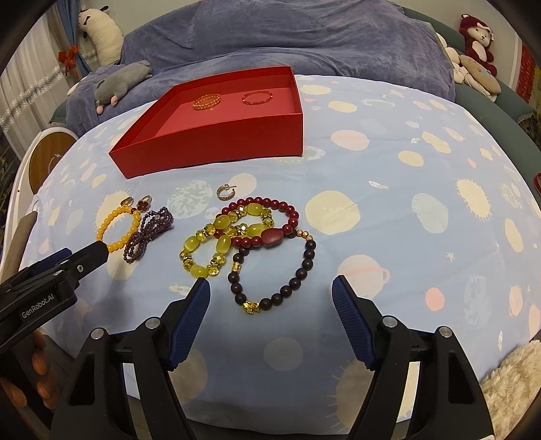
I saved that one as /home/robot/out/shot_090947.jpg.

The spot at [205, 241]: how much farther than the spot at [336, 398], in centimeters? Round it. Approx. 8 centimeters
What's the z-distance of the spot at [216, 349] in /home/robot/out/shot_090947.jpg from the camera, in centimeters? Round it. Approx. 12 centimeters
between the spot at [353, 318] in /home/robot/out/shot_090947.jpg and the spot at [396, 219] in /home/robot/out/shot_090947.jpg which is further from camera The spot at [396, 219] in /home/robot/out/shot_090947.jpg
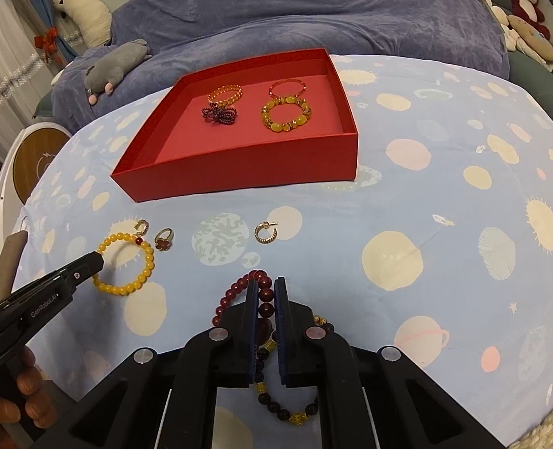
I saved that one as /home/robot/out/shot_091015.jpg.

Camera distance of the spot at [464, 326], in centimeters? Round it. Approx. 12 centimeters
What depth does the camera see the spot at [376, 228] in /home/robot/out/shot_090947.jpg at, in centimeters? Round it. Approx. 16 centimeters
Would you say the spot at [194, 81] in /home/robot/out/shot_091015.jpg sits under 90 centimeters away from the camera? Yep
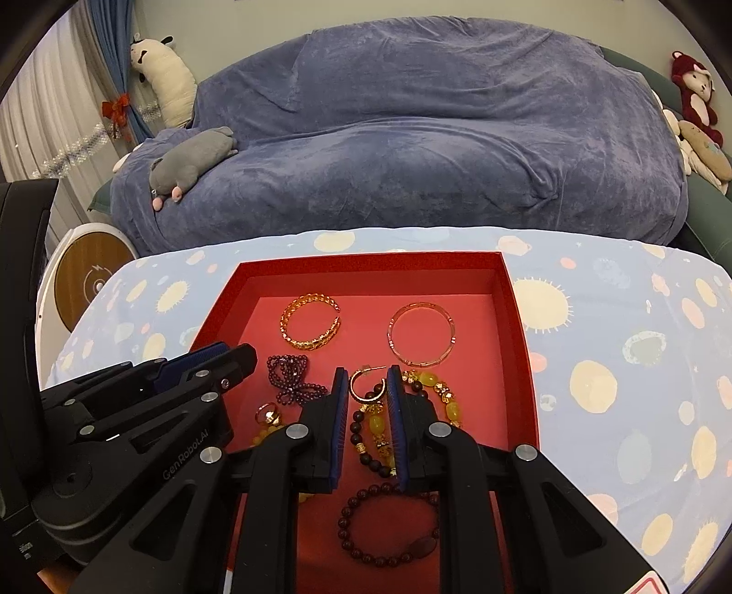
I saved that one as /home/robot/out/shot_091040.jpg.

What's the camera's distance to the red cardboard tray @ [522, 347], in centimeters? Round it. Approx. 15 centimeters
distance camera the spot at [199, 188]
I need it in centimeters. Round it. Approx. 82 centimeters
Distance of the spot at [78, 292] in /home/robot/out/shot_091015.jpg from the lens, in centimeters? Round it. Approx. 20 centimeters
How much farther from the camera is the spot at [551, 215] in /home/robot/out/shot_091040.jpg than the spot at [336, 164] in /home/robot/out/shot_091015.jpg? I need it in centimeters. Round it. 44 centimeters
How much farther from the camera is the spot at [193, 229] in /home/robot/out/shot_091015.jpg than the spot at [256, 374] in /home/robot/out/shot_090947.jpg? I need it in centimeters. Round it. 10 centimeters
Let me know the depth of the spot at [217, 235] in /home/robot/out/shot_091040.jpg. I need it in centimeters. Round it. Approx. 84 centimeters
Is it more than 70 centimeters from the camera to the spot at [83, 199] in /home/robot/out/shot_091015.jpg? Nope
